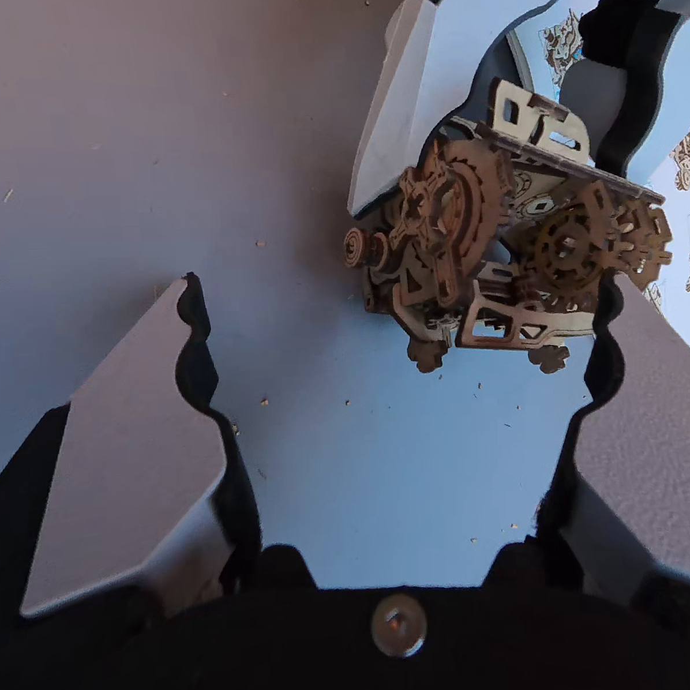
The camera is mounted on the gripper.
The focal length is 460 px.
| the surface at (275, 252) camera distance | 0.171 meters |
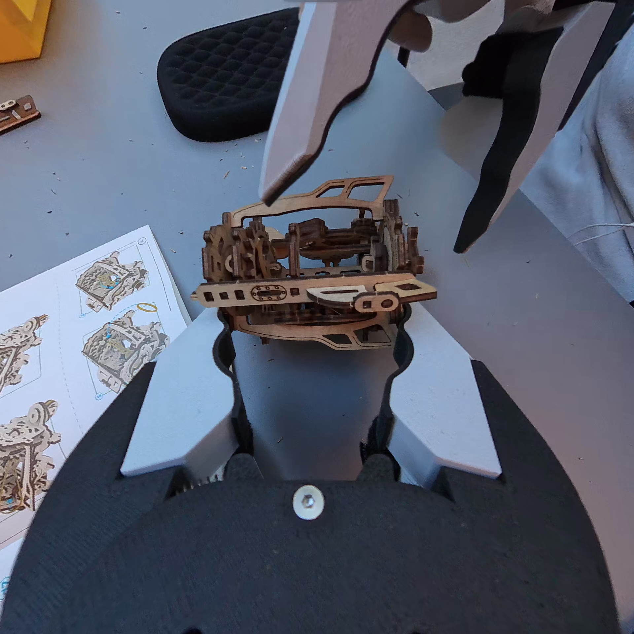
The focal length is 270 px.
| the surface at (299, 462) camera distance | 0.146 meters |
